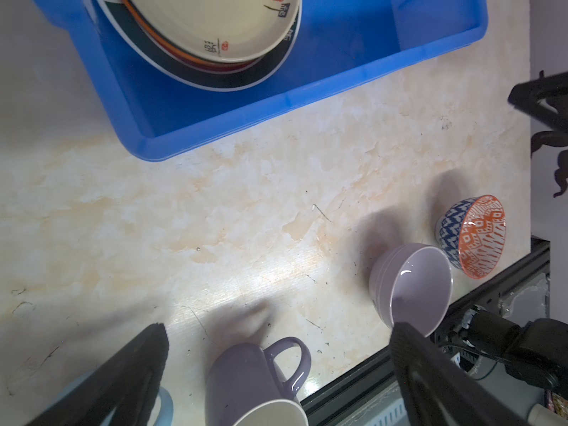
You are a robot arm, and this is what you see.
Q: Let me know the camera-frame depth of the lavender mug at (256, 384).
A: 223 mm
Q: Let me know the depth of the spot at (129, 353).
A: 75 mm
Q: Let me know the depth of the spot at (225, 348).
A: 274 mm
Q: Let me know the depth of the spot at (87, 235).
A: 206 mm
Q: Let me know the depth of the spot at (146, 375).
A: 84 mm
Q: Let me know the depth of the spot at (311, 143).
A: 290 mm
